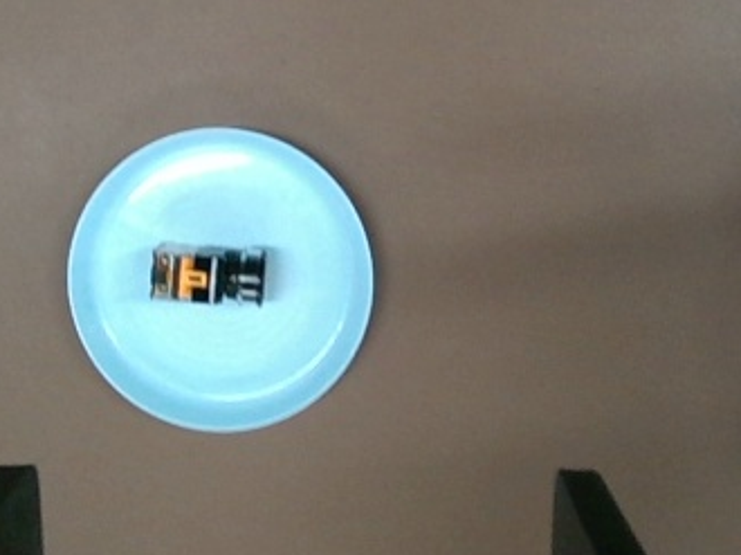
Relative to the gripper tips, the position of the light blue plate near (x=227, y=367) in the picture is higher.
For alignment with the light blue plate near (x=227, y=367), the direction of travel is left.
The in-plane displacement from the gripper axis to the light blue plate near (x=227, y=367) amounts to 6.8 centimetres to the left and 8.3 centimetres down.
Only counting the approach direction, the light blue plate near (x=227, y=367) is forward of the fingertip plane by 37.4 centimetres.
